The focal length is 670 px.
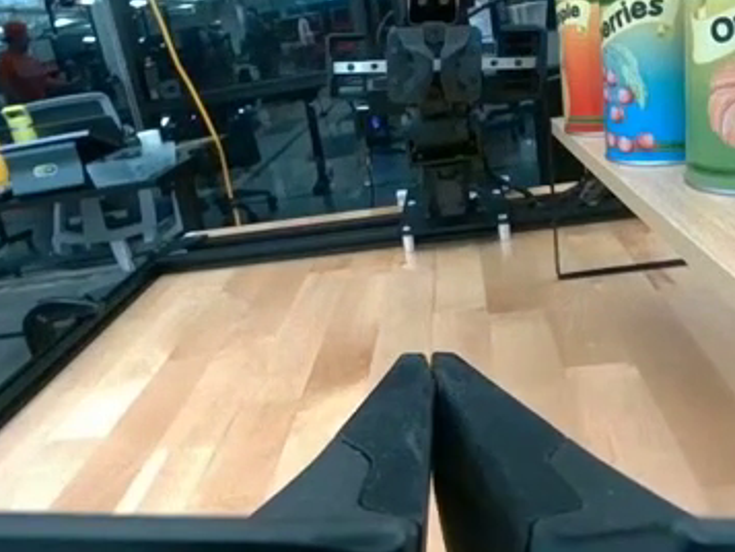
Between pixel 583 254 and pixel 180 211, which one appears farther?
pixel 180 211

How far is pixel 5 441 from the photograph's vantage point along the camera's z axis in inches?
19.52

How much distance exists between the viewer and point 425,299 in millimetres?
616

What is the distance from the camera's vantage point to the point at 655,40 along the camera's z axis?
350mm

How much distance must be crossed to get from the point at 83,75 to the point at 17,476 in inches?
133.70

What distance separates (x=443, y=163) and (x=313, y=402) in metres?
0.36

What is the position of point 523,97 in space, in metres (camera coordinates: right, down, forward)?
(0.138, -0.158, 0.586)

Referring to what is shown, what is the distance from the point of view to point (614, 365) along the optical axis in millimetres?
461

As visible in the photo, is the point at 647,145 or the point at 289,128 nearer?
the point at 647,145

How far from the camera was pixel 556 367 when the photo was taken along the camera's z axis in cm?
46.9

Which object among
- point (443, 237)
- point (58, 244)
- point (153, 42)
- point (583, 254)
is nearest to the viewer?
point (583, 254)

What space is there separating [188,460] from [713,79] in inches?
14.59

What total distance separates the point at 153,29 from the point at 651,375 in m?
3.48

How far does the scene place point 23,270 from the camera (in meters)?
3.70

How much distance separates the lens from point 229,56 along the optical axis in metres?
3.45

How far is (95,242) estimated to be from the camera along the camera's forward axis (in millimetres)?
2906

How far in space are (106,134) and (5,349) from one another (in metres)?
1.30

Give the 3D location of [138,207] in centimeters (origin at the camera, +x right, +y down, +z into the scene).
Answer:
(-97.1, -29.4, 281.1)

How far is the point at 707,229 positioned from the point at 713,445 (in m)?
0.16

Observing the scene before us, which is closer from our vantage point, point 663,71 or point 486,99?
point 663,71

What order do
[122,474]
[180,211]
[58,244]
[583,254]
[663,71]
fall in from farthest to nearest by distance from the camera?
[58,244] → [180,211] → [583,254] → [122,474] → [663,71]

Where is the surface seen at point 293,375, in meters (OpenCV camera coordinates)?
(-0.058, 0.077, 0.520)

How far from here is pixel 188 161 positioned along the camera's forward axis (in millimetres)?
2221
